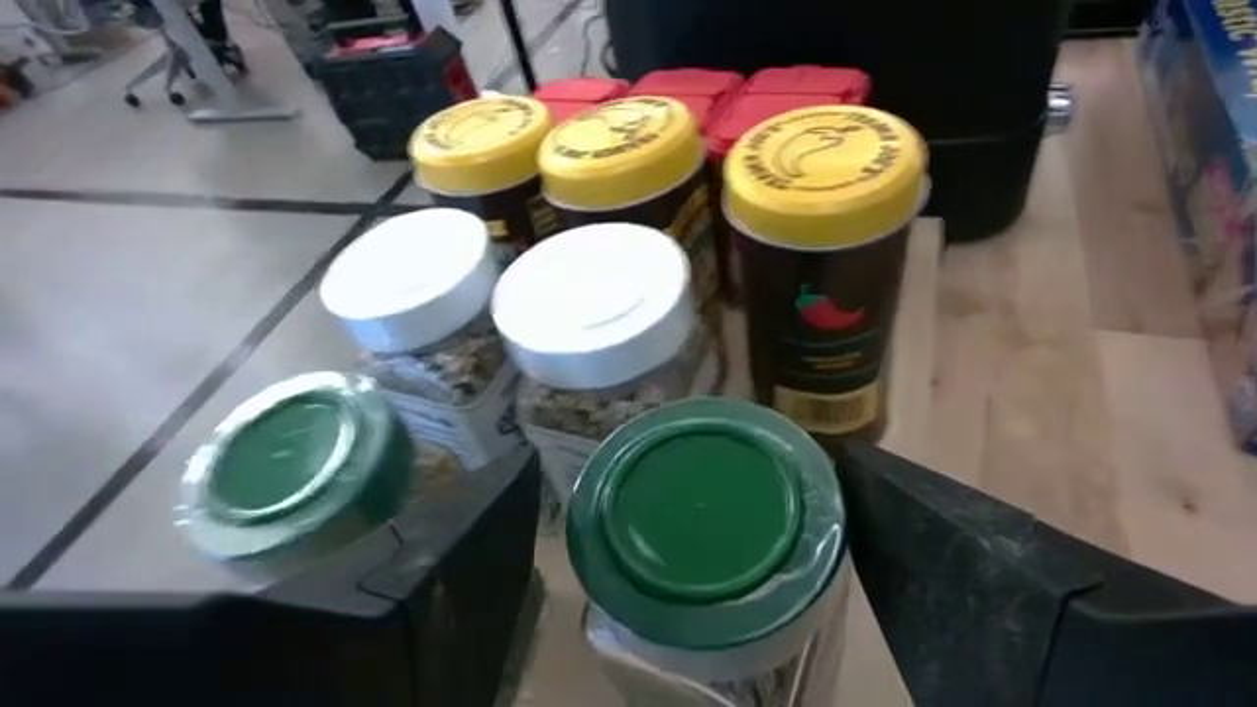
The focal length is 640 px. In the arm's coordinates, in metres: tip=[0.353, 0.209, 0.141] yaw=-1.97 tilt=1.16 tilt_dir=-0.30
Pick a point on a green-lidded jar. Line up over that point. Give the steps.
Green-lidded jar: pixel (704, 521)
Spot straight below the gripper: (691, 469)
Gap right in the picture: about 0.002 m
Gap up in the picture: about -0.015 m
Picture right, in the arm's axes = (cos(yaw), sin(yaw)) = (cos(-1.97), sin(-1.97)) = (-0.389, -0.921)
Picture up, in the arm's axes = (-sin(yaw), cos(yaw)) = (0.921, -0.389)
Move = gap right * picture right + gap up * picture up = 0.002 * (-0.389, -0.921) + (-0.015) * (0.921, -0.389) = (-0.015, 0.004) m
Target = tip + move = (0.353, 0.209) + (-0.015, 0.004) = (0.338, 0.213) m
Distance to move = sqrt((-0.015)^2 + 0.004^2) = 0.016 m
Lined up before the move (within 0.02 m)? 0.016 < 0.02, so yes
